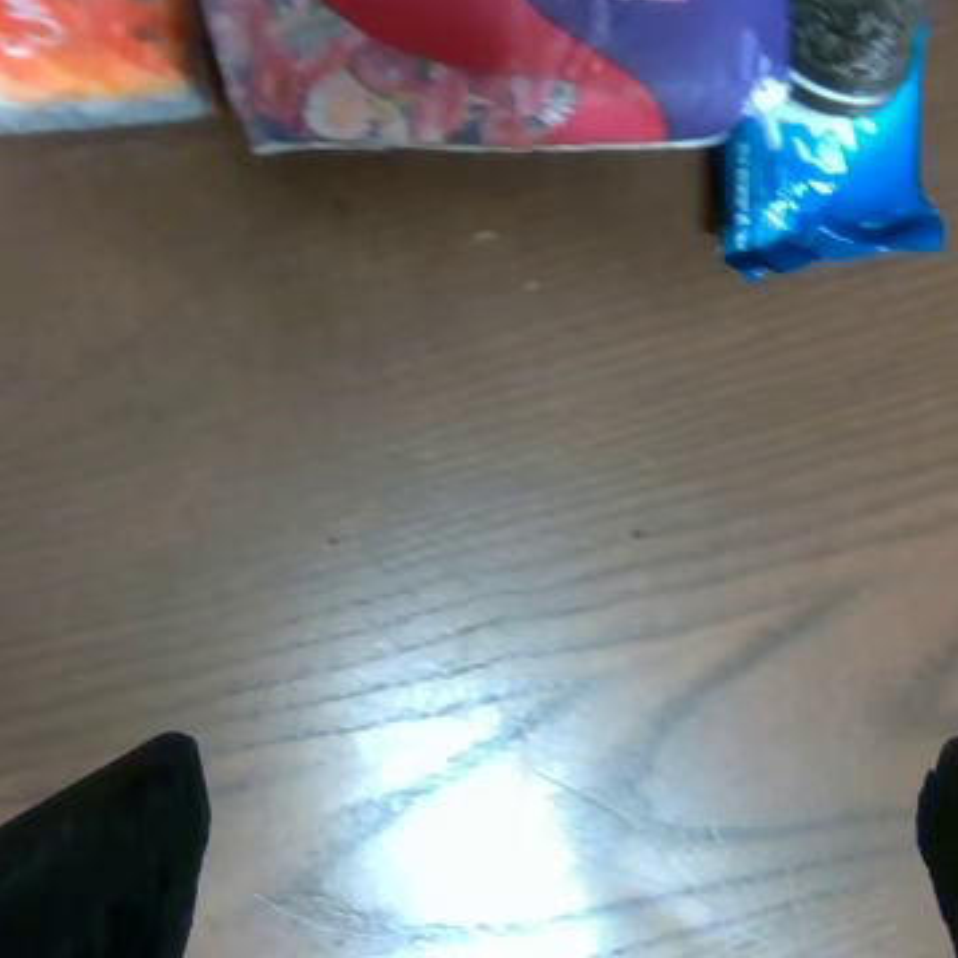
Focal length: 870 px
Please say distance from gripper finger tip until the blue oreo original pack at (830, 204). Write numbers in words. -> Eighteen centimetres.
